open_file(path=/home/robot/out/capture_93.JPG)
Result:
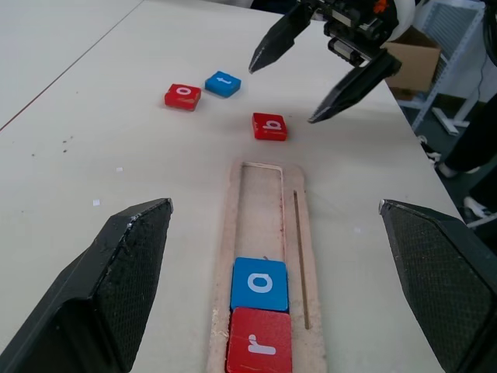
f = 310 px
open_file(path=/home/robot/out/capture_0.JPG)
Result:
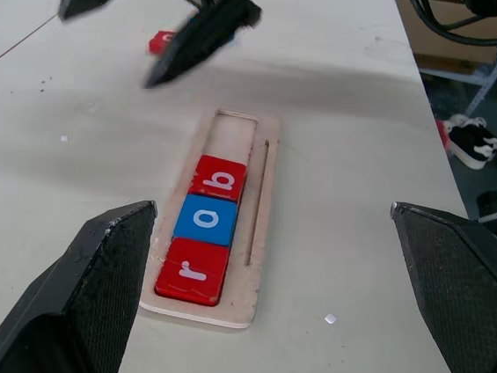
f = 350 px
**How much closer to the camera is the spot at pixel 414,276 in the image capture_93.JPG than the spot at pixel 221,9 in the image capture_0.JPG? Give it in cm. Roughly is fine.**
13 cm

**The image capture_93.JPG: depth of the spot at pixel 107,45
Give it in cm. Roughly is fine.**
39 cm

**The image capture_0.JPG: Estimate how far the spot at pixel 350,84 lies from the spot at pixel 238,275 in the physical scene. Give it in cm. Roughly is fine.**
23 cm

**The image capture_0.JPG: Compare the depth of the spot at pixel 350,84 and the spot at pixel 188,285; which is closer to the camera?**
the spot at pixel 188,285

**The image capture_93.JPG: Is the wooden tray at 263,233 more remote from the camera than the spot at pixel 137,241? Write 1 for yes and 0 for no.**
1

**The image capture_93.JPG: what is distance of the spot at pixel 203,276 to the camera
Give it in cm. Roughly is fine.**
18 cm

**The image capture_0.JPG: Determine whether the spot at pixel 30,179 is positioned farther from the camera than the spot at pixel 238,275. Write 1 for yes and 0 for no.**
1

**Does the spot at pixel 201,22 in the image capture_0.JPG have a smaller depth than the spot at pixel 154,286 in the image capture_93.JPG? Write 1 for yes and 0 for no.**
0

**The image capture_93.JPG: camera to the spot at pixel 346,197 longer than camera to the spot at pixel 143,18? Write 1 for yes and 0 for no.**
0

